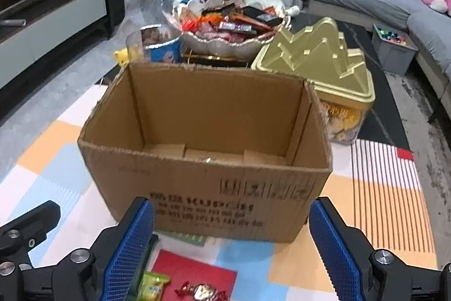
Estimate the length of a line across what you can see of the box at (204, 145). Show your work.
Real span: about 19.9 cm
Edge pixels: (198, 234), (211, 68)
Apparent span = sqrt((211 - 198)^2 + (234 - 68)^2) = 167 px
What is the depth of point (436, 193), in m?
0.84
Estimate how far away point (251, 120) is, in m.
0.38
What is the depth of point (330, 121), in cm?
43.9
